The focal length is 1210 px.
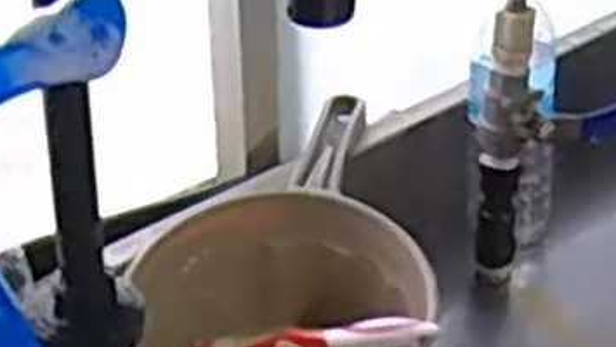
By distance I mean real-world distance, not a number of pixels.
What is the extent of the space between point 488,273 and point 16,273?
0.345 meters

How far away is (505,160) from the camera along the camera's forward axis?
787 mm

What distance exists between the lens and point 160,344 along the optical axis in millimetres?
754

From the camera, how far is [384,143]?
0.843 metres

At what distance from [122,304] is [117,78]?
1.182ft

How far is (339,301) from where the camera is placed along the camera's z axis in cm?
76.6

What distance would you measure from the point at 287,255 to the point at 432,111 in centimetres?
16.1

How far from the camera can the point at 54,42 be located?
28.0 centimetres

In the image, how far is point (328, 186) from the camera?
0.751 m

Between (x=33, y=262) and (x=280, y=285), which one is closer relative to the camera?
(x=33, y=262)

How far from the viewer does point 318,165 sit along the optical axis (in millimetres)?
767

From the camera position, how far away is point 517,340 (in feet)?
3.216

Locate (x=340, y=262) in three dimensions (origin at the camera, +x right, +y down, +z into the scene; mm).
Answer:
(21, 55, 748)

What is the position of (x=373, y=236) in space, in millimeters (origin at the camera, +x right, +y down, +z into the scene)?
(40, 38, 730)

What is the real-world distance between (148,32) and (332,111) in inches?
7.40

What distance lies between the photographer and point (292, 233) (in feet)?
2.468

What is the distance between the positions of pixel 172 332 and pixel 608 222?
0.406 m

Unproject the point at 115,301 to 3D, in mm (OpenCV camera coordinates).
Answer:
(-91, 61, 600)

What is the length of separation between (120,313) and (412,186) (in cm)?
32.6
